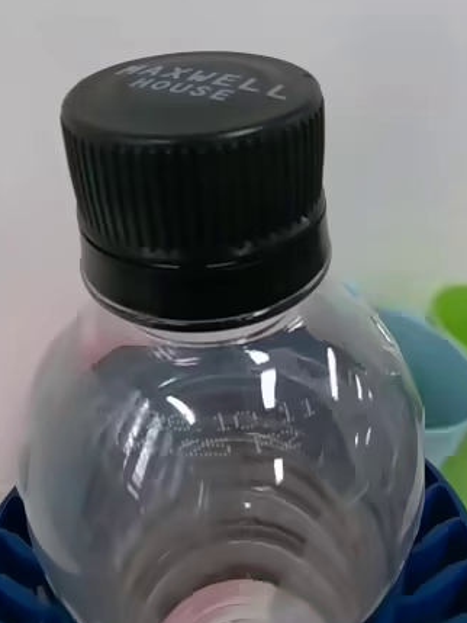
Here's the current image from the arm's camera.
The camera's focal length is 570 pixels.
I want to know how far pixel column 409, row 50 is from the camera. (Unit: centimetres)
Looks like 46 centimetres.

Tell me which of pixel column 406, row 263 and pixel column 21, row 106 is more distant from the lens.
Pixel column 406, row 263 is the more distant one.

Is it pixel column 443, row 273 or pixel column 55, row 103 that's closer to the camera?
Pixel column 55, row 103 is closest.

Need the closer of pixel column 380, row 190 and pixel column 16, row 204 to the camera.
Pixel column 16, row 204.

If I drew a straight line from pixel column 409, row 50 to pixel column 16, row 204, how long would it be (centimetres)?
I'd say 34 centimetres.

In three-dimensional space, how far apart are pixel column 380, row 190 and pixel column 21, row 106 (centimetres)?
About 32 centimetres, straight-line.

